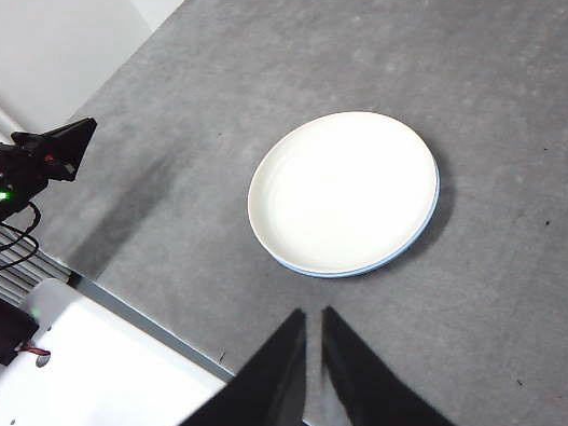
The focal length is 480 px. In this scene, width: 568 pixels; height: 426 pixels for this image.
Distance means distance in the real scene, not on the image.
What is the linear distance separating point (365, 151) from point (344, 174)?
0.116 feet

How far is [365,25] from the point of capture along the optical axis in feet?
2.280

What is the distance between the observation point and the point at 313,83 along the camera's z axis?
66.7 centimetres

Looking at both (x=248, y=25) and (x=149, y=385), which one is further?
(x=248, y=25)

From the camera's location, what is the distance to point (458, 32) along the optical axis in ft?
2.009

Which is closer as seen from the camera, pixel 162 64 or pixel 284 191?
pixel 284 191

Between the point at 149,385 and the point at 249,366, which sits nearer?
the point at 249,366

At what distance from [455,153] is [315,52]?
29.5cm

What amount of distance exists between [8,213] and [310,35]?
1.553 feet

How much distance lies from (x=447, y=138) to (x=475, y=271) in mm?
165

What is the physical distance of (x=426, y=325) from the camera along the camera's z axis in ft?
1.374

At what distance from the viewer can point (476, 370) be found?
0.383 m

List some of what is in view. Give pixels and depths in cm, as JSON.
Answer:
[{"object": "green light", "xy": [2, 195], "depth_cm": 50.8}, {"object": "white plate", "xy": [343, 191], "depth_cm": 52.6}, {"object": "blue plate", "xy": [409, 239], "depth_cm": 44.3}, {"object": "white base panel", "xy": [78, 383], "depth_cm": 53.0}]

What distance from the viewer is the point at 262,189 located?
0.563 meters

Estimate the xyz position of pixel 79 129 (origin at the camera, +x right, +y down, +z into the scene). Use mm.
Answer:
(-235, -96, 575)

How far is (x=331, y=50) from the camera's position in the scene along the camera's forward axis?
695 mm

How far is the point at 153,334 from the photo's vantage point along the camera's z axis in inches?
21.11

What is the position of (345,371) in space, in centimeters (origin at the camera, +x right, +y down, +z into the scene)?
(1.1, 2.9, 8.8)
